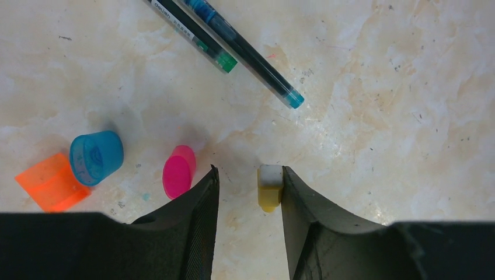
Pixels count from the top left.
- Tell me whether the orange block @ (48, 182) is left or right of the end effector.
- left
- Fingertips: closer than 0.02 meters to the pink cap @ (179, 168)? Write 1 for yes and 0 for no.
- 0
